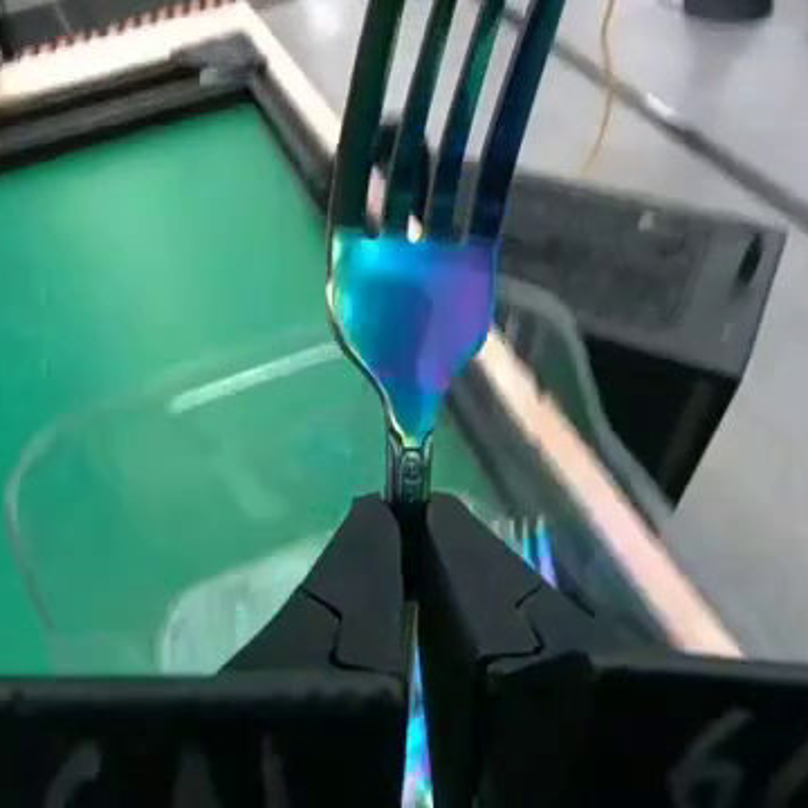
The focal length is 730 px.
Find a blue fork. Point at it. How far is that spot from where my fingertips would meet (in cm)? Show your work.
Where the fingertips would meet: at (382, 532), depth ~ 10.9 cm
Blue fork: at (409, 279), depth ~ 10.7 cm
Forward = object depth - fingertip depth = 10.7 - 10.9 = -0.2 cm
Right of the fingertips ~ 0.4 cm
Down from the fingertips ~ -3.7 cm
Total distance = sqrt(forward**2 + right**2 + down**2) = sqrt((-0.2)**2 + 0.4**2 + (-3.7)**2) = 3.7 cm
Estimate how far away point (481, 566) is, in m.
0.081
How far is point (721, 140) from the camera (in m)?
1.912
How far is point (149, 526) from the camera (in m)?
0.330
